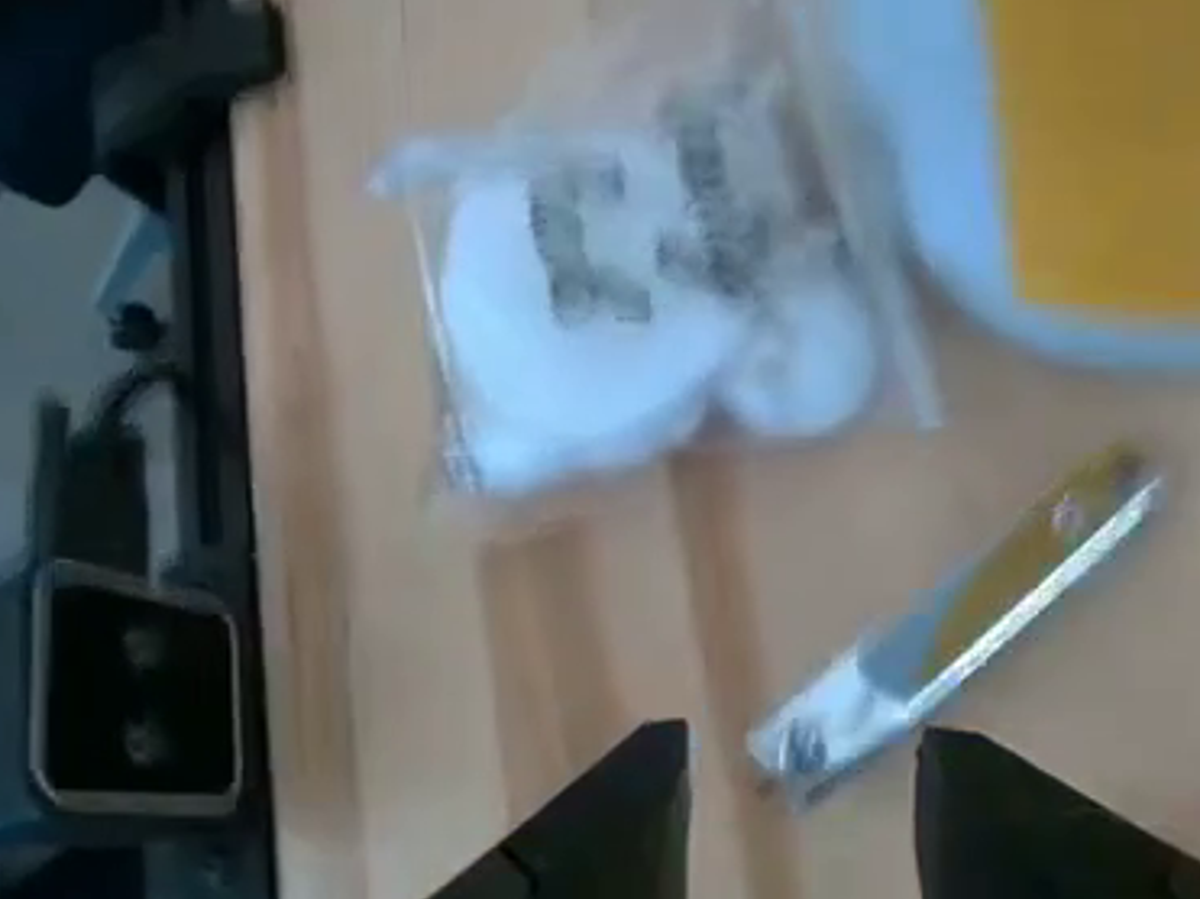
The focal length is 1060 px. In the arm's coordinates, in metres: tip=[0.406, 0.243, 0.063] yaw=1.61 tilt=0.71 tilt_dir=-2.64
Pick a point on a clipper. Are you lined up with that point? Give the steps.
Clipper: pixel (955, 625)
Where the gripper would land if lowered straight down: (922, 797)
Error right in the image ≈ 0.007 m
Error up in the image ≈ 0.027 m
Image right, in the arm's axes = (cos(yaw), sin(yaw)) = (cos(1.61), sin(1.61)) = (-0.039, 0.999)
Image up, in the arm's axes = (-sin(yaw), cos(yaw)) = (-0.999, -0.039)
Move = error right × image right + error up × image up = 0.007 × (-0.039, 0.999) + 0.027 × (-0.999, -0.039) = (-0.027, 0.006) m
Target = tip + move = (0.406, 0.243) + (-0.027, 0.006) = (0.379, 0.249) m
Length of the move = √((-0.027)² + 0.006²) = 0.028 m
Lined up (within 0.02 m)? 0.028 ≥ 0.02, so no
